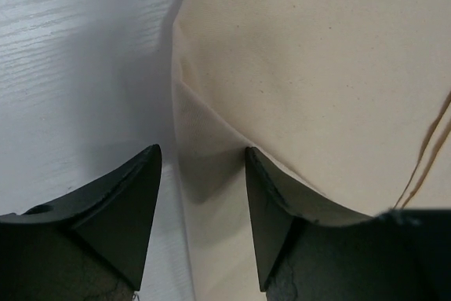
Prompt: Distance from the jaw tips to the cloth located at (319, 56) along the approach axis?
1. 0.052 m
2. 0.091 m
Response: 1

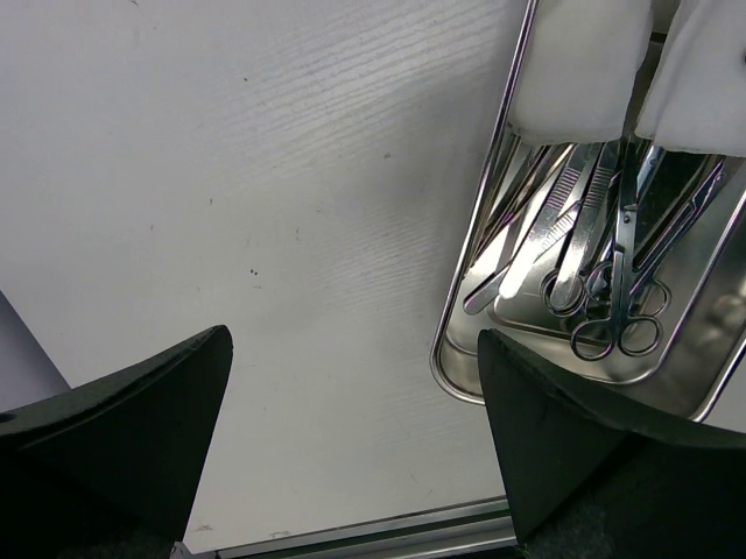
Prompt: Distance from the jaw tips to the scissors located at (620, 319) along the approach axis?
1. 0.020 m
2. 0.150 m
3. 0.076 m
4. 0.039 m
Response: 3

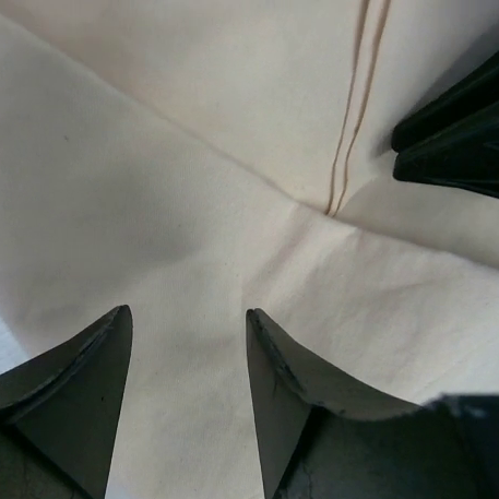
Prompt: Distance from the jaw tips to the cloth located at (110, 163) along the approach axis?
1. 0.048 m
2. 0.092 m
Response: 1

